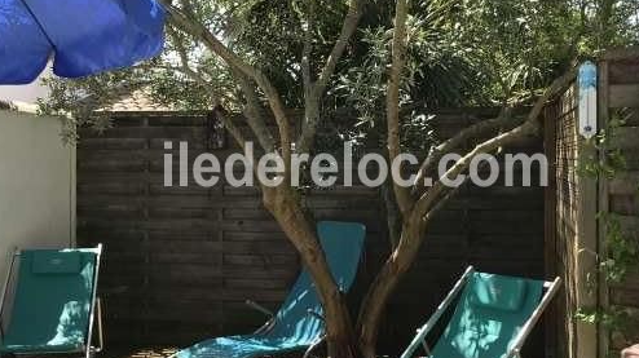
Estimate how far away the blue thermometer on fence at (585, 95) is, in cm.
372.7
